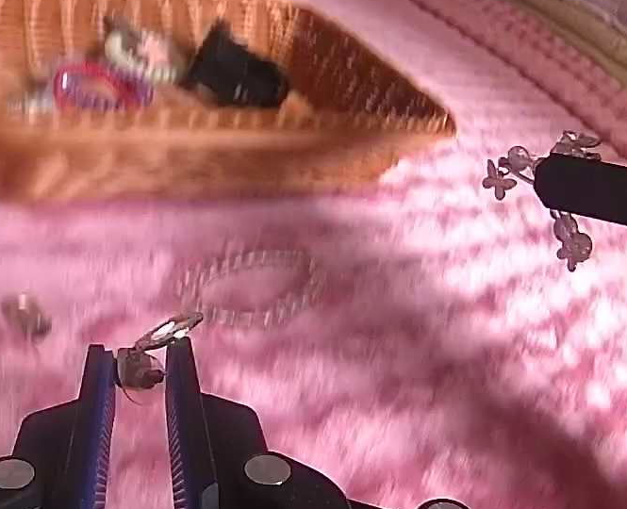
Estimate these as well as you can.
<question>How far off is the surface at (118,184) from the surface at (386,321) in inches?</question>
<answer>I get 5.4 in.</answer>
<question>Find the distance between the surface at (517,123) and the camera. Report lengths in inches.</question>
<answer>I'd say 23.8 in.</answer>
<question>depth of the surface at (118,184)
Report lengths in inches.</question>
<answer>Roughly 9.7 in from the viewpoint.</answer>
